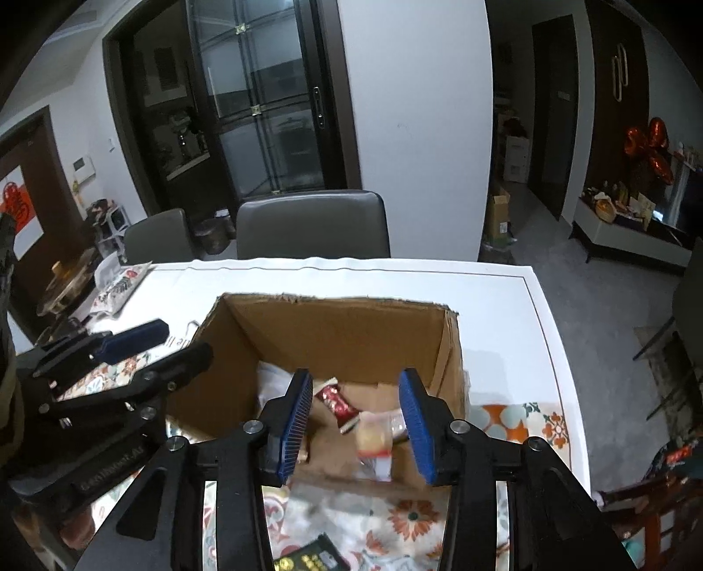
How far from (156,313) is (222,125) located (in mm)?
1204

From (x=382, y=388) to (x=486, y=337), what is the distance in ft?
0.583

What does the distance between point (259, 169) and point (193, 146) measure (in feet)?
6.236

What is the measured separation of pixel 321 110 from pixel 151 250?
0.945 m

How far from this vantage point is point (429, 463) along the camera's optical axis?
69mm

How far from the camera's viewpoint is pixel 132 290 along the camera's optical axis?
1.910 feet

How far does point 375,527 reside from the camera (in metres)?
0.211

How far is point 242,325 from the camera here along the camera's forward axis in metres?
0.294

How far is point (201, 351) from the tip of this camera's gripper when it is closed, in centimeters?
9.0

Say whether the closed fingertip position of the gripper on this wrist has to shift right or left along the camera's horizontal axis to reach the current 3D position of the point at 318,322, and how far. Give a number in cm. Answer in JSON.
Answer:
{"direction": "left", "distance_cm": 3.7}

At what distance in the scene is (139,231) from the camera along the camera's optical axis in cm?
71.5

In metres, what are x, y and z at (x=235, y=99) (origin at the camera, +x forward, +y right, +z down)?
(1.011, -0.623, -1.054)

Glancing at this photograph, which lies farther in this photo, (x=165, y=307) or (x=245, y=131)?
(x=245, y=131)

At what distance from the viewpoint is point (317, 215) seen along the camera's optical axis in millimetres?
570

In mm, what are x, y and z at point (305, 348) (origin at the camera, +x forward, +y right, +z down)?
(299, -57, 52)

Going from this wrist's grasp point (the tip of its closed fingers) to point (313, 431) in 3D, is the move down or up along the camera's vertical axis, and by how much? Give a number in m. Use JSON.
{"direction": "down", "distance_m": 0.116}

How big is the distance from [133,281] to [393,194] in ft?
3.671

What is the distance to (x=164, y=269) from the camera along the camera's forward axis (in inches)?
25.45

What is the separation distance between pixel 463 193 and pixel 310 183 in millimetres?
787

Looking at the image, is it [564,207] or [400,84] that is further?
[564,207]

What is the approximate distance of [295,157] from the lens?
124.1cm

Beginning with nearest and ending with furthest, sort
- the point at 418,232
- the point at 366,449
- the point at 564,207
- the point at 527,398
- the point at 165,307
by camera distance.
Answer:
the point at 366,449 → the point at 527,398 → the point at 165,307 → the point at 418,232 → the point at 564,207

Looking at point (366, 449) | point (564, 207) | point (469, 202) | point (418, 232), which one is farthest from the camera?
point (564, 207)

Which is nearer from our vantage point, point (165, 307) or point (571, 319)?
point (165, 307)

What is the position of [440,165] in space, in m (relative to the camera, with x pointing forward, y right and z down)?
(1.050, 0.376, -0.609)

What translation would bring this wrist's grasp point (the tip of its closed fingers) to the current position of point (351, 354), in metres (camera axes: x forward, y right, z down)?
(0.161, -0.005, 0.020)

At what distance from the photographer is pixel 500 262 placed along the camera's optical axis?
4.655ft
